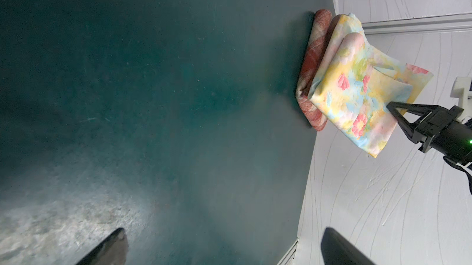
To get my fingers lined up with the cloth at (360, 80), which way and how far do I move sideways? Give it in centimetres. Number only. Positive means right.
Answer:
+28.2
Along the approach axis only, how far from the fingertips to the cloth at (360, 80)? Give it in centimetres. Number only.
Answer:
34.5
